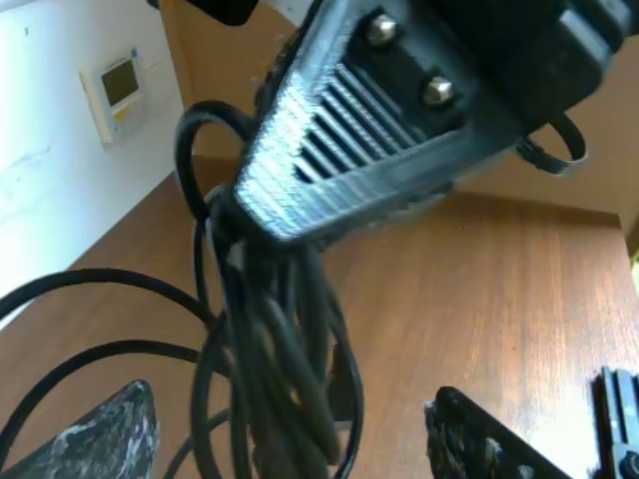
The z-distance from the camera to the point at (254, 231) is 9.8 cm.
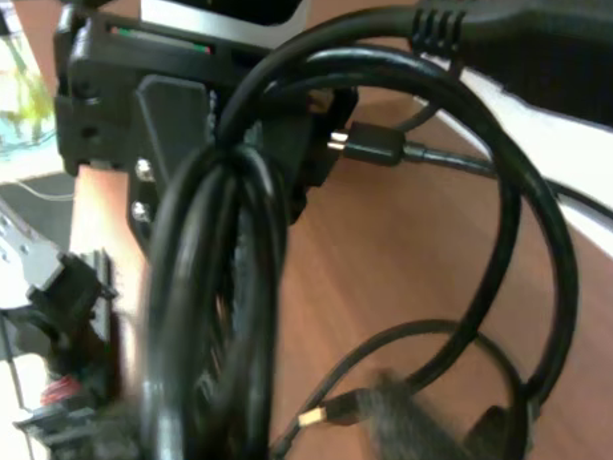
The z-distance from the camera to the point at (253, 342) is 8.9 cm.
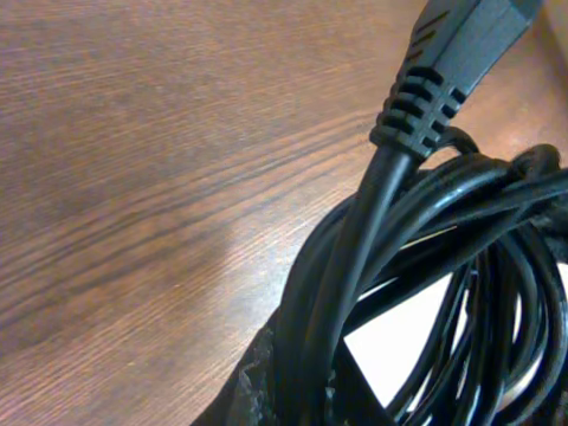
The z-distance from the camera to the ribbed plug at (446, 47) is 7.4 cm.
